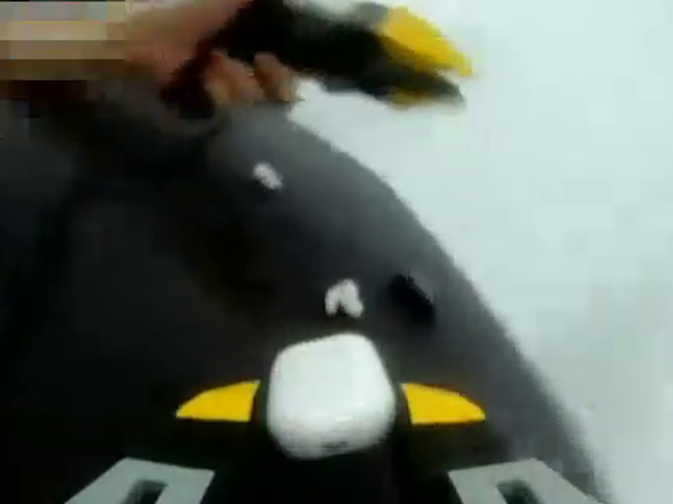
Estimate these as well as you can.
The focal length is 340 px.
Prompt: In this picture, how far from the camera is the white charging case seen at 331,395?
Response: The distance between the camera and the white charging case seen at 331,395 comes out to 0.097 m.

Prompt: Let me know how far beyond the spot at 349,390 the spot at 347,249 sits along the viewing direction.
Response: Taking the spot at 349,390 as the reference, the spot at 347,249 is farther away by 0.226 m.

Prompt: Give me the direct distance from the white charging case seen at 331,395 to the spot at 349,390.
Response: Between the white charging case seen at 331,395 and the spot at 349,390, the distance is 0.006 m.

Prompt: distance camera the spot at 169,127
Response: The camera is separated from the spot at 169,127 by 0.236 m.

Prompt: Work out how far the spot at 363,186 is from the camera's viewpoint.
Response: In camera coordinates, the spot at 363,186 has a depth of 0.617 m.

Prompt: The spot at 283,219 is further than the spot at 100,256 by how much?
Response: Along the optical axis, the spot at 283,219 lies beyond the spot at 100,256 by 0.154 m.

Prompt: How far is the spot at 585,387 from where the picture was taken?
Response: In this image, the depth of the spot at 585,387 is roughly 0.412 m.

